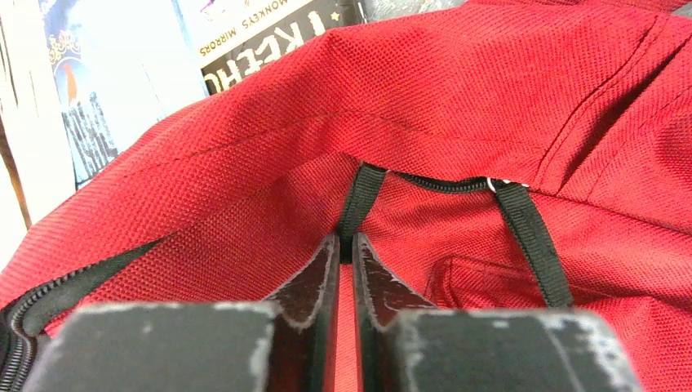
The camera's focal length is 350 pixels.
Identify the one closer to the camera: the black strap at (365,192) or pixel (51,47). The black strap at (365,192), by the look of it.
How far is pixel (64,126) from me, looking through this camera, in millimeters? I'd estimate 198 millimeters.
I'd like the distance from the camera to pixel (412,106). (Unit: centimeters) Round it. Approximately 12 centimeters.
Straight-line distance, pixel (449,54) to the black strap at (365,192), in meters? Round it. Around 0.06 meters, point to point.
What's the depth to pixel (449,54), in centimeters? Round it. Roughly 11 centimeters.
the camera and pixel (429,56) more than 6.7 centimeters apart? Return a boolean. True
